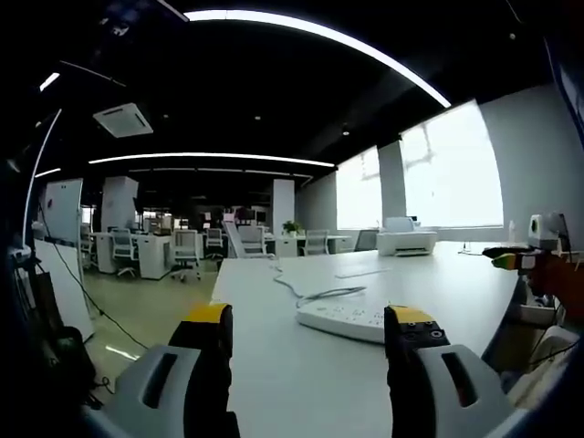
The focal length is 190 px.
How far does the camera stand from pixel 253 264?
39.40 inches

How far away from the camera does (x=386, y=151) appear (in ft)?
11.516

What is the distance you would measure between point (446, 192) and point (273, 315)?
9.970 ft

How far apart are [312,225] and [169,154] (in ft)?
16.449

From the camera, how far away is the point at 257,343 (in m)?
0.263

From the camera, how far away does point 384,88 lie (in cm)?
210.8

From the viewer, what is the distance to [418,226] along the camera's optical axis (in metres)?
2.501

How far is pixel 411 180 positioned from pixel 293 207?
424.2 cm

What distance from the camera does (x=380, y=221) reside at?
149.34 inches

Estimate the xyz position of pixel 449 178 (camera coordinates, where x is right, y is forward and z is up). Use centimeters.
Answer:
(220.2, 226.9, 62.6)

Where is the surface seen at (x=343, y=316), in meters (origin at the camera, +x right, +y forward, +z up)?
(0.069, 0.309, -0.174)

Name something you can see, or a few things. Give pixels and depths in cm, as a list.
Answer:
- power strip [345, 319]: 29.1 cm
- printer [407, 241]: 117.6 cm
- white table [301, 365]: 21.0 cm

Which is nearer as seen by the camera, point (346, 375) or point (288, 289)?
point (346, 375)

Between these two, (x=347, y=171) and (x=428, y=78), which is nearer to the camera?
(x=428, y=78)

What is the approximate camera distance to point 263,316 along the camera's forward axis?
375 mm

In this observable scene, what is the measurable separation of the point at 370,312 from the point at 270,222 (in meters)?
6.201

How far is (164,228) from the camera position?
4.671 metres

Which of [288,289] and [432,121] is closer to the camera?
[288,289]
